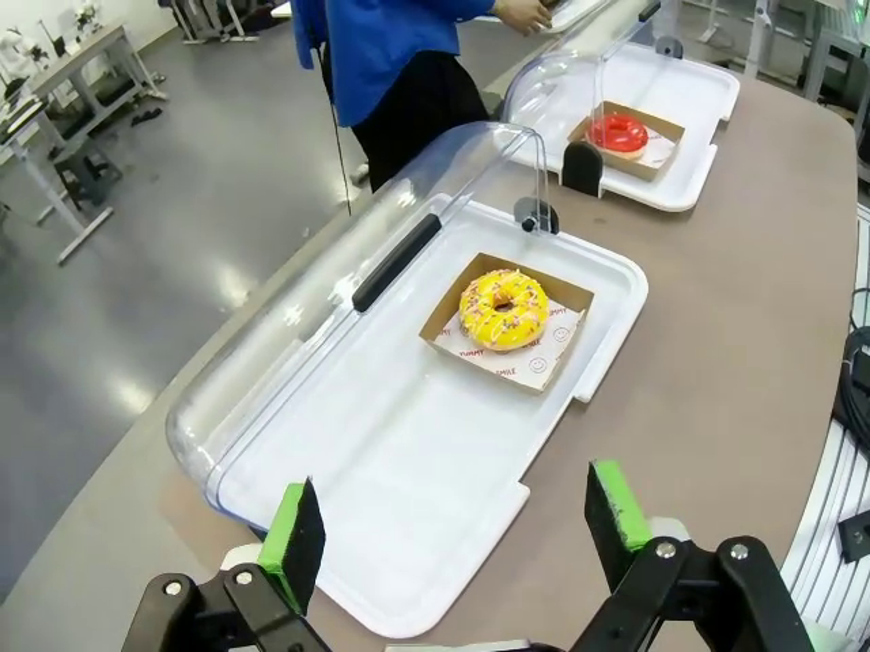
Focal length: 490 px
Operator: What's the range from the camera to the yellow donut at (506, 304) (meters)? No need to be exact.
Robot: approx. 0.52 meters
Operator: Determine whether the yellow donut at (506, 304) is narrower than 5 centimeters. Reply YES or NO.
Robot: NO
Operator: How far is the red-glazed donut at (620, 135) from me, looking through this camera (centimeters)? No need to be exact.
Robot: approx. 63 centimeters
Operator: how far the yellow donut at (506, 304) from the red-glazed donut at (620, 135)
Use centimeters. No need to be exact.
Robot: approx. 34 centimeters
